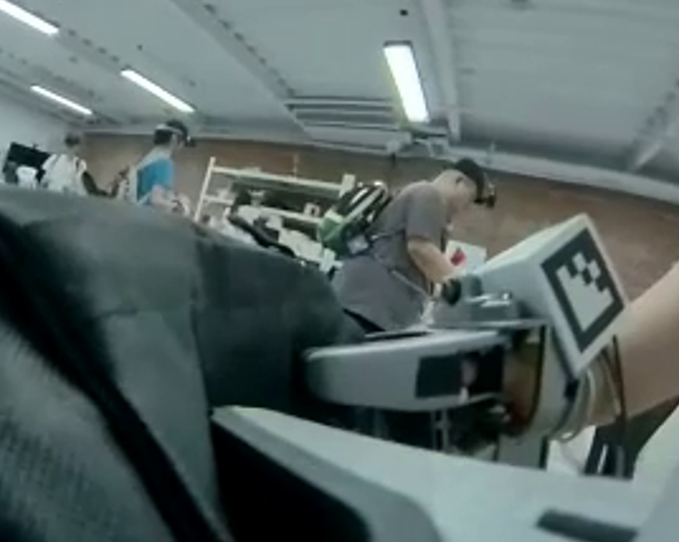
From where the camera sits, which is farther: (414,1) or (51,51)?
(51,51)

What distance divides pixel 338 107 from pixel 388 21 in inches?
59.61

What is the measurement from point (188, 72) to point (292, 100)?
4.417 ft

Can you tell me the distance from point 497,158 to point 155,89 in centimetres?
392.1

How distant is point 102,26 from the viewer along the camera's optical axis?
9.783 feet

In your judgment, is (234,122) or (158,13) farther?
(234,122)

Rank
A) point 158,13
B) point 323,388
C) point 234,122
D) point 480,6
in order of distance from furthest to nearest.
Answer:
point 234,122
point 158,13
point 480,6
point 323,388

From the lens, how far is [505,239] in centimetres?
445.3

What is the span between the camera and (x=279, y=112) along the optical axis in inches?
170.60

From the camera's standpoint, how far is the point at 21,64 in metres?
3.209

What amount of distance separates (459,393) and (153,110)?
15.928 feet

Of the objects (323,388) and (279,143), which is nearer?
(323,388)

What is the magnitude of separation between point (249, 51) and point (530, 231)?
3.566 m

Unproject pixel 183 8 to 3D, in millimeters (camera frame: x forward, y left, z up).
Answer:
(2515, 1124, 2176)

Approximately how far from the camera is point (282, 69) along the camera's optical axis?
382.8 centimetres

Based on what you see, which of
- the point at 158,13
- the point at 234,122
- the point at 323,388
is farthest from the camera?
the point at 234,122

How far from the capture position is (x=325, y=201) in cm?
458.7

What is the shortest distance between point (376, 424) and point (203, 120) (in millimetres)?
4882

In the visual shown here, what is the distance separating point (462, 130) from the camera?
14.989 feet

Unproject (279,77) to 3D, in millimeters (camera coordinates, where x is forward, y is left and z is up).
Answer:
(3999, 557, 2184)

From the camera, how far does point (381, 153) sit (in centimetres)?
465.0

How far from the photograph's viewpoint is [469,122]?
4.330 metres

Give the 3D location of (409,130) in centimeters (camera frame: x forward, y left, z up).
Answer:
(434.6, -84.2, 154.7)
